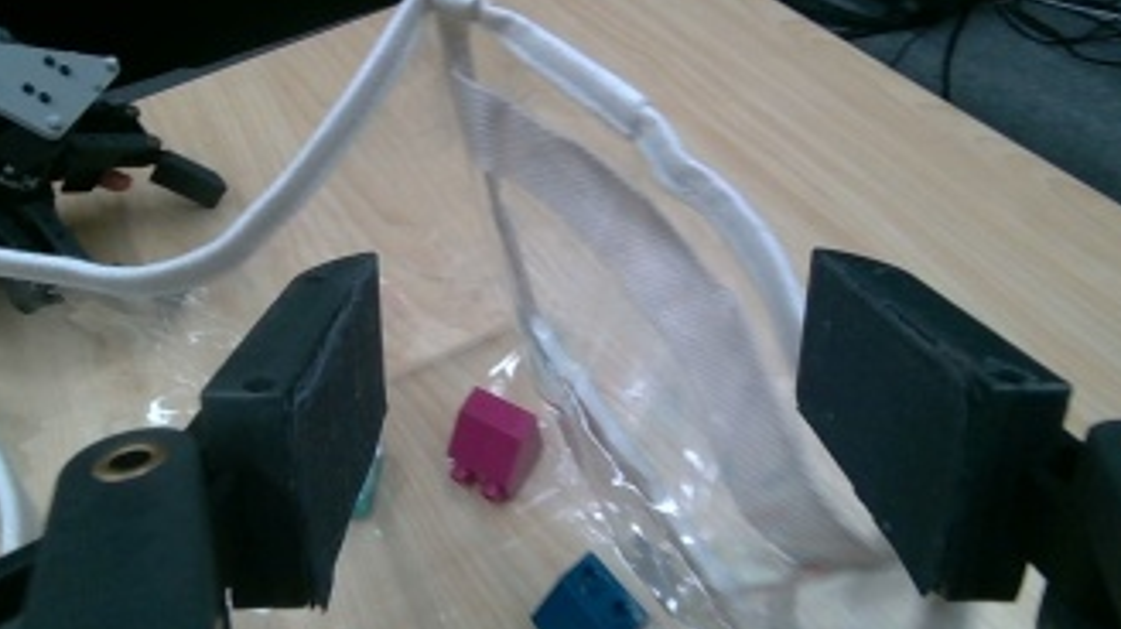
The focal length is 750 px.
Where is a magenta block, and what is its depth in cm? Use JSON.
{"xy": [490, 442], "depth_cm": 31.2}
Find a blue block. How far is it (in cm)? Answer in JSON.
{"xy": [586, 606], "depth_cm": 26.5}
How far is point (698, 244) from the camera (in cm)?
41.5
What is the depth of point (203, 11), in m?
1.04
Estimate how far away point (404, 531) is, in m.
0.32
